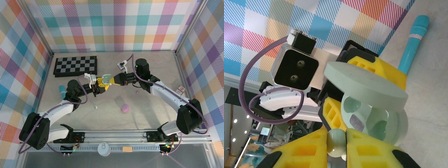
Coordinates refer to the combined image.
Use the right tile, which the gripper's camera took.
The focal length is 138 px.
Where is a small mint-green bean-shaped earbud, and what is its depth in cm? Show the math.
Pixel: (336, 141)
Opposite edges: (336, 128), (336, 157)
Size in the image = 157 − 128 = 29 px
Actual size ≈ 1.7 cm
Distance from the camera = focal length × actual size ÷ size in the image = 138 × 1.7 ÷ 29 = 8.1 cm
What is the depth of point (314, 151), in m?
0.069
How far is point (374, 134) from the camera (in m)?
0.089
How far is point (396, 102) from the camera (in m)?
0.069
